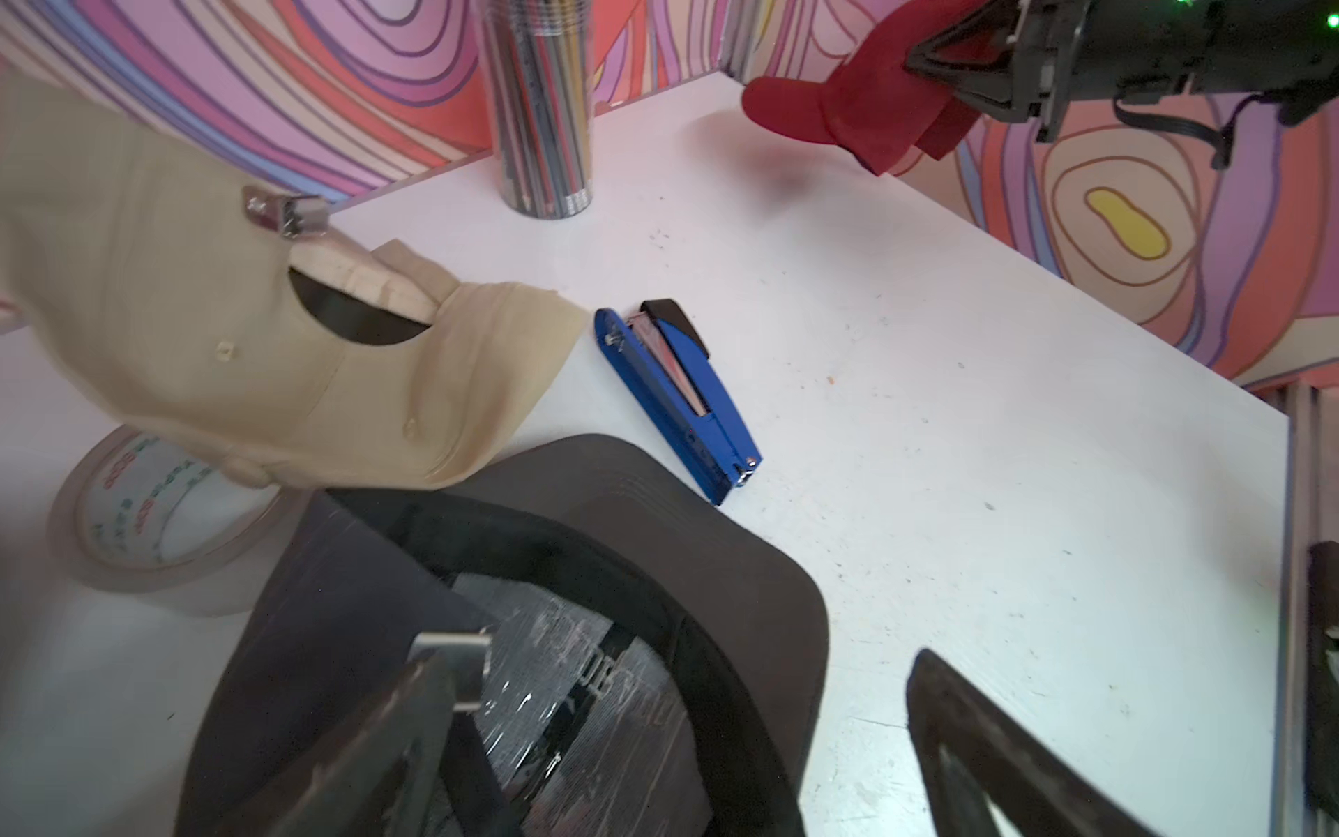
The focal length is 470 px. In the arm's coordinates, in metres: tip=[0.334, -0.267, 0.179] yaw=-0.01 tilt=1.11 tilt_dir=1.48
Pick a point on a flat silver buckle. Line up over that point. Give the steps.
Flat silver buckle: pixel (472, 666)
Where the gripper would land: (621, 735)
Error right in the image ≈ -0.049 m
Error up in the image ≈ 0.009 m
Image right, in the arm's axes = (cos(yaw), sin(yaw)) = (cos(-0.01), sin(-0.01)) = (1.000, -0.010)
Image up, in the arm's axes = (-sin(yaw), cos(yaw)) = (0.010, 1.000)
Move = error right × image right + error up × image up = -0.049 × (1.000, -0.010) + 0.009 × (0.010, 1.000) = (-0.049, 0.009) m
Target = tip + move = (0.334, -0.267) + (-0.049, 0.009) = (0.285, -0.258) m
Length of the move = √((-0.049)² + 0.009²) = 0.050 m
Already lined up (within 0.02 m)? 0.050 ≥ 0.02, so no
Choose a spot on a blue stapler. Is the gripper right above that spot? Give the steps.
Blue stapler: pixel (680, 397)
Where the gripper would land: (621, 735)
Error right in the image ≈ 0.027 m
Error up in the image ≈ 0.175 m
Image right, in the arm's axes = (cos(yaw), sin(yaw)) = (cos(-0.01), sin(-0.01)) = (1.000, -0.010)
Image up, in the arm's axes = (-sin(yaw), cos(yaw)) = (0.010, 1.000)
Move = error right × image right + error up × image up = 0.027 × (1.000, -0.010) + 0.175 × (0.010, 1.000) = (0.029, 0.175) m
Target = tip + move = (0.334, -0.267) + (0.029, 0.175) = (0.363, -0.092) m
Length of the move = √(0.029² + 0.175²) = 0.177 m
Lined up (within 0.02 m)? 0.177 ≥ 0.02, so no
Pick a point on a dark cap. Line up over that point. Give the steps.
Dark cap: pixel (637, 506)
Where the gripper would land: (621, 735)
Error right in the image ≈ 0.002 m
Error up in the image ≈ 0.103 m
Image right, in the arm's axes = (cos(yaw), sin(yaw)) = (cos(-0.01), sin(-0.01)) = (1.000, -0.010)
Image up, in the arm's axes = (-sin(yaw), cos(yaw)) = (0.010, 1.000)
Move = error right × image right + error up × image up = 0.002 × (1.000, -0.010) + 0.103 × (0.010, 1.000) = (0.003, 0.103) m
Target = tip + move = (0.334, -0.267) + (0.003, 0.103) = (0.337, -0.164) m
Length of the move = √(0.003² + 0.103²) = 0.103 m
Already lined up (within 0.02 m)? 0.103 ≥ 0.02, so no
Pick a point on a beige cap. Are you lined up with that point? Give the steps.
Beige cap: pixel (218, 327)
Where the gripper would land: (621, 735)
Error right in the image ≈ -0.194 m
Error up in the image ≈ 0.139 m
Image right, in the arm's axes = (cos(yaw), sin(yaw)) = (cos(-0.01), sin(-0.01)) = (1.000, -0.010)
Image up, in the arm's axes = (-sin(yaw), cos(yaw)) = (0.010, 1.000)
Move = error right × image right + error up × image up = -0.194 × (1.000, -0.010) + 0.139 × (0.010, 1.000) = (-0.193, 0.141) m
Target = tip + move = (0.334, -0.267) + (-0.193, 0.141) = (0.141, -0.126) m
Length of the move = √((-0.193)² + 0.141²) = 0.239 m
Lined up (within 0.02 m)? 0.239 ≥ 0.02, so no
